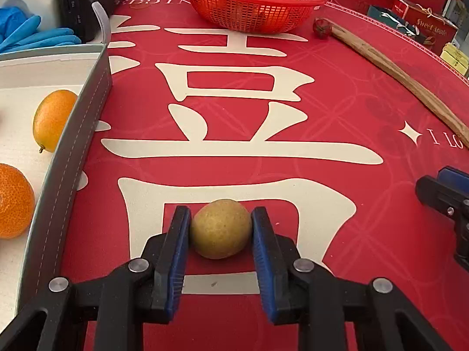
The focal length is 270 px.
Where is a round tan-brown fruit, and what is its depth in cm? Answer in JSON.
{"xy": [222, 228], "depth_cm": 10.3}
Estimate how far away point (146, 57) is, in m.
0.221
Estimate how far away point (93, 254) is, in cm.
11.3
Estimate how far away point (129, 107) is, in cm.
17.9
